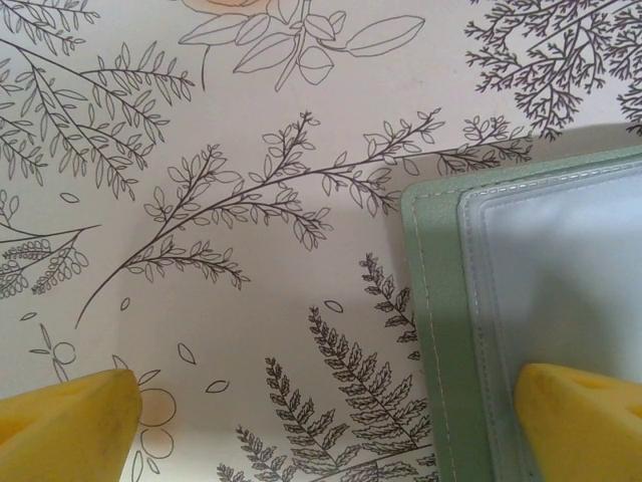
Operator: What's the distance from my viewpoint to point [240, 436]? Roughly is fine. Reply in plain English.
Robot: 11 cm from the camera.
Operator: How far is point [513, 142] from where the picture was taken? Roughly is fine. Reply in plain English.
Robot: Estimated at 10 cm.
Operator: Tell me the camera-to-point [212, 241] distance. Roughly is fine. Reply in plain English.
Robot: Approximately 11 cm.
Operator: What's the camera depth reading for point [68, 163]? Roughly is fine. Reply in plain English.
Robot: It's about 11 cm away.
